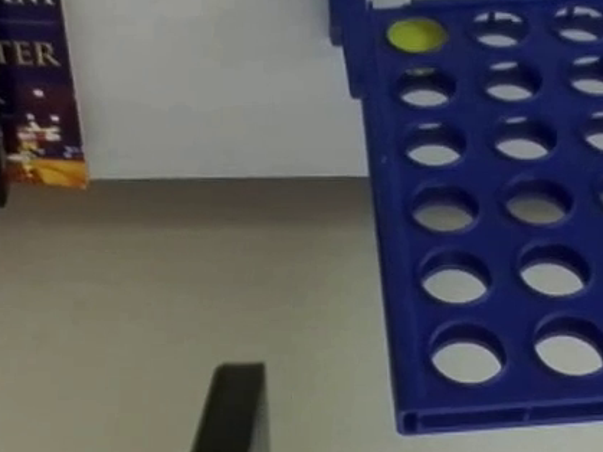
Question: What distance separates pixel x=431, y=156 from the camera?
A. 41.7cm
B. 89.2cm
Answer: A

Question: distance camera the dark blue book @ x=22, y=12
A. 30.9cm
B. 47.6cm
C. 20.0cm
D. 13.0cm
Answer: B

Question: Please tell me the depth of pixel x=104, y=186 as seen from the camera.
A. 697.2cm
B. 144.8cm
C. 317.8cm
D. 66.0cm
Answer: D

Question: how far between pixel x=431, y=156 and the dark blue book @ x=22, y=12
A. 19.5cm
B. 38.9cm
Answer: A

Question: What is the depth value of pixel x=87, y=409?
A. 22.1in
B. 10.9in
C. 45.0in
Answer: A

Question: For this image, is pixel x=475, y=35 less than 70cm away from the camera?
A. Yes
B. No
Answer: A

